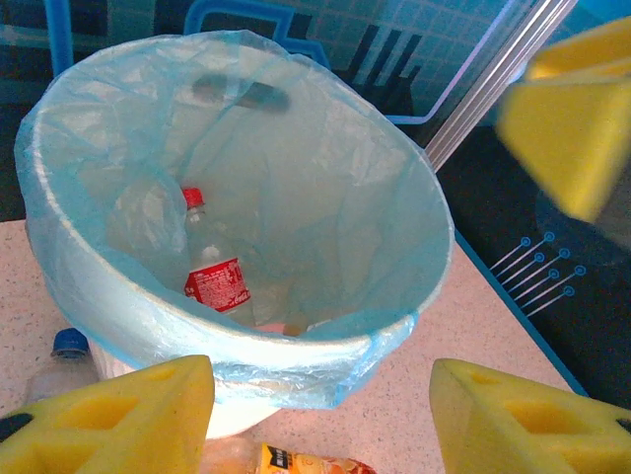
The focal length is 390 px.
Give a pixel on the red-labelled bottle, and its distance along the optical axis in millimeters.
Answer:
(217,281), 372 millimeters

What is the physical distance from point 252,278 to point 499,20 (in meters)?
0.551

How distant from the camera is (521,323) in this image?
71.6cm

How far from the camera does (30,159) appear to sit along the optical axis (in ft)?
0.576

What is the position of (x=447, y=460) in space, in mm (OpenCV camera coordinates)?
(29, 49, 83)

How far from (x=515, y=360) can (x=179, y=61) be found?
2.146 ft

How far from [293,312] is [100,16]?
0.344 meters

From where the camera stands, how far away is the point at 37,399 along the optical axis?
1.050ft

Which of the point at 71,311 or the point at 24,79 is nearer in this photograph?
the point at 71,311

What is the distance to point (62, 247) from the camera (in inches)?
6.59

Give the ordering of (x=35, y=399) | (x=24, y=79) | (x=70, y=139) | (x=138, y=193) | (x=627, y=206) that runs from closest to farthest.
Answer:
(x=627, y=206) → (x=70, y=139) → (x=138, y=193) → (x=35, y=399) → (x=24, y=79)

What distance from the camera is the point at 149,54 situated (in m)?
0.271

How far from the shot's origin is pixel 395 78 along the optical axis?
0.594m

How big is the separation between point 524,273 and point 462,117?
0.321 metres

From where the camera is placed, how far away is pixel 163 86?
290mm

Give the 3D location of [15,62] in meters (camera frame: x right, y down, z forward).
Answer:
(-0.265, -0.153, 0.335)

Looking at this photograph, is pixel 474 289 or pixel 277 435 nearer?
pixel 277 435

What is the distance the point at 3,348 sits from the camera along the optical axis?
1.232 feet
